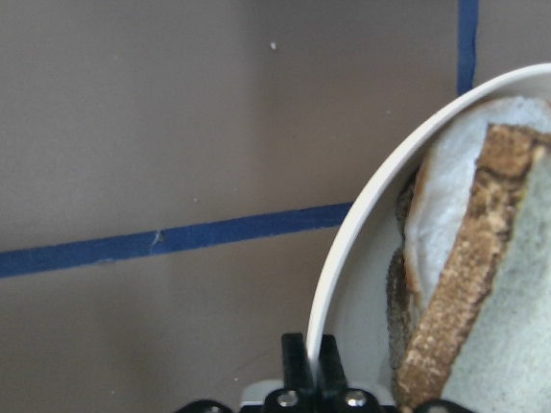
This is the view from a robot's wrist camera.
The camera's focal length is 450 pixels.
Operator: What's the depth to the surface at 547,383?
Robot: 6.7 in
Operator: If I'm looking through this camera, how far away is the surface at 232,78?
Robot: 6.7 in
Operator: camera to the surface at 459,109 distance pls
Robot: 7.0 in
